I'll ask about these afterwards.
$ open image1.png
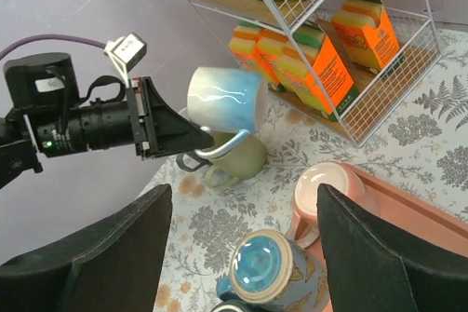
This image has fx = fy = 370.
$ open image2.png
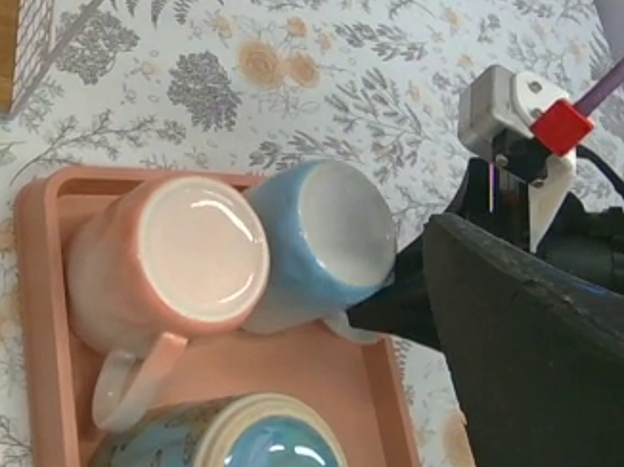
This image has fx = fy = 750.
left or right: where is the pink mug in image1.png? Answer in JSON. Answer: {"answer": "right"}
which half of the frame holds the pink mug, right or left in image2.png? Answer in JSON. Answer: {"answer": "left"}
